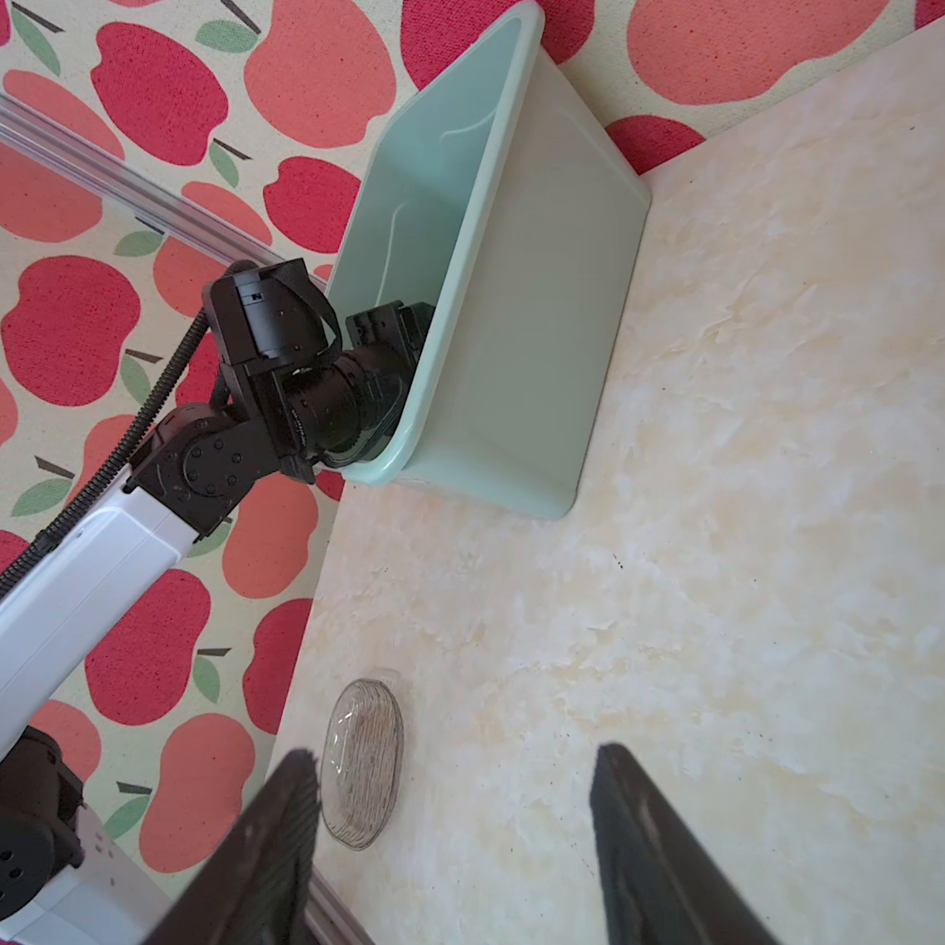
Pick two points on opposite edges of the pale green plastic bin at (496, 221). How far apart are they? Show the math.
Real span ≈ 31.3 cm
Edge pixels: (427, 486), (540, 45)
Span in the image = √((540 − 427)² + (486 − 45)²) = 455 px
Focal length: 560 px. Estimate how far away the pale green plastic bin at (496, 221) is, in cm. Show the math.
Distance from the camera = focal length × real span / span in the image = 560 × 31.3 / 455 = 38.5 cm
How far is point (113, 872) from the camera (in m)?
0.377
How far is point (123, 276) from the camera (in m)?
0.754
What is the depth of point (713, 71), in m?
0.458
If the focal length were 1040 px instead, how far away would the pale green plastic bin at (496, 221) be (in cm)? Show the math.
Distance from the camera = focal length × real span / span in the image = 1040 × 31.3 / 455 = 71.5 cm
